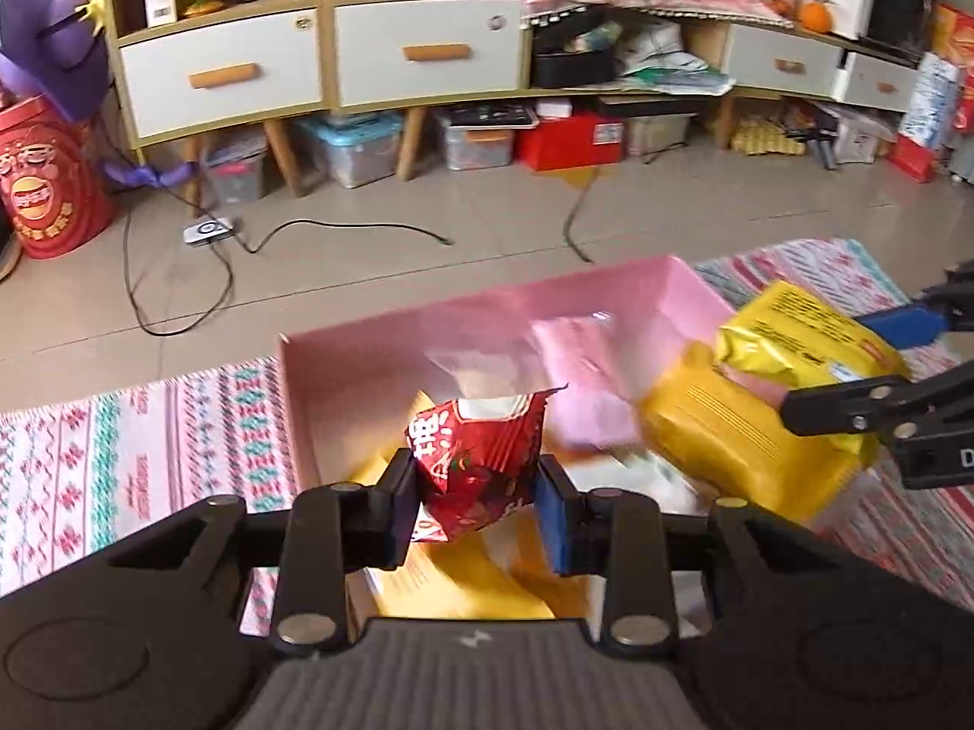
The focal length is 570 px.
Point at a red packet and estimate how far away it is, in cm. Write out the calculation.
Pixel: (474, 447)
Edges: (478, 399), (486, 524)
Apparent span = sqrt((486 - 478)**2 + (524 - 399)**2) = 125 px
Actual span ~ 3.3 cm
Distance = focal length * actual span / apparent span = 570 * 3.3 / 125 = 15.0 cm
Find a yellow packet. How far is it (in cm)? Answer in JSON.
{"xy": [701, 420], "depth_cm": 25.2}
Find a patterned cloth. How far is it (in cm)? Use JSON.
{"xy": [9, 498], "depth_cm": 23.3}
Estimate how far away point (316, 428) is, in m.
0.29
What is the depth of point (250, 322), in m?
0.84
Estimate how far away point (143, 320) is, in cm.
82.6
